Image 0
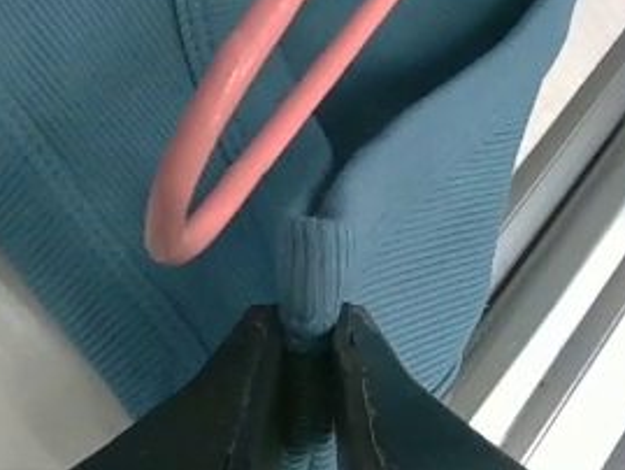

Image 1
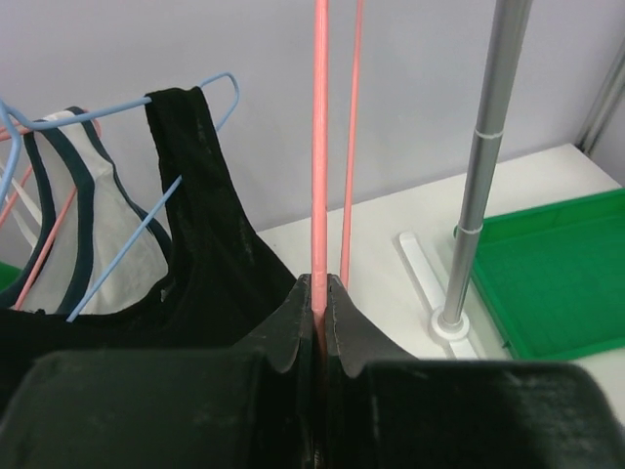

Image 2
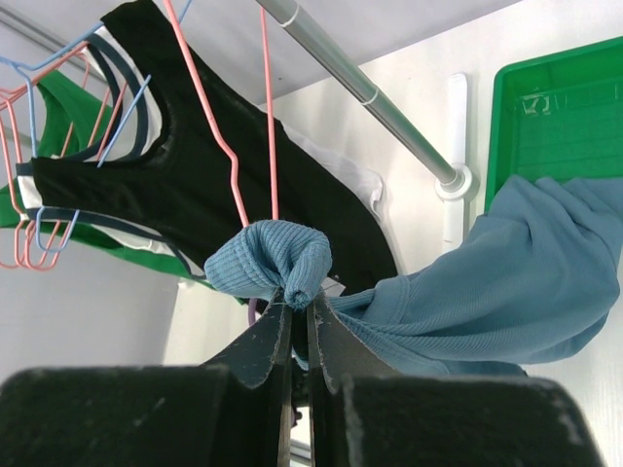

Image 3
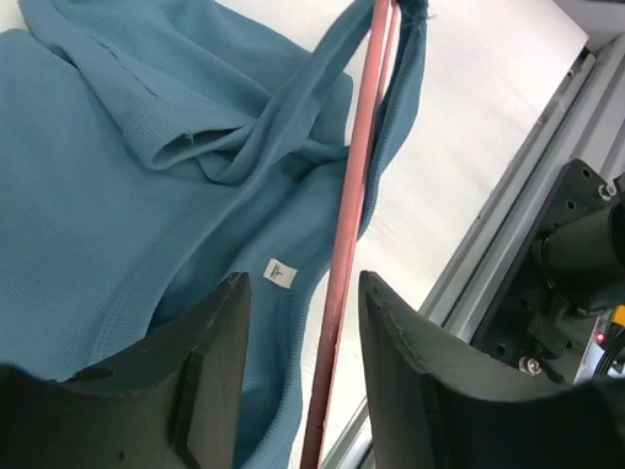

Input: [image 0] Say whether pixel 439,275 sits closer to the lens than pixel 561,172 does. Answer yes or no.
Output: yes
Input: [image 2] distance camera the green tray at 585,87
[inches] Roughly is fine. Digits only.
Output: 20
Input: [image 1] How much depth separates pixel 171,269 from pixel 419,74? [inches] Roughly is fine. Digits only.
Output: 11
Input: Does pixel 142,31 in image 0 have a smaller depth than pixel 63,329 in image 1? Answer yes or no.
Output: yes
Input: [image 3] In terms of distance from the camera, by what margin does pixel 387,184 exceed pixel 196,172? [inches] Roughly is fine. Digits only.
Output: 3
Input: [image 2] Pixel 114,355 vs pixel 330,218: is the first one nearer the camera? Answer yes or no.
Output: no
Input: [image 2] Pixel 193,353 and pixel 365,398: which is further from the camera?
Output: pixel 193,353
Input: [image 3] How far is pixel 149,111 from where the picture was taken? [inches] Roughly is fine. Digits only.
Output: 9
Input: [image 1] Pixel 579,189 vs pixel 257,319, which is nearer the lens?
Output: pixel 257,319
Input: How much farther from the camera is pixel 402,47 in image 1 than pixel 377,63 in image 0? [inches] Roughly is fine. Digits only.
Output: 15
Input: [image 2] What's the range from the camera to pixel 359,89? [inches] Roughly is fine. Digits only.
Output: 14
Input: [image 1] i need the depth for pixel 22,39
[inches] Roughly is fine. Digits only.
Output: 17
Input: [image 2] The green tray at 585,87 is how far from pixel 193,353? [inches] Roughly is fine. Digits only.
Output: 33
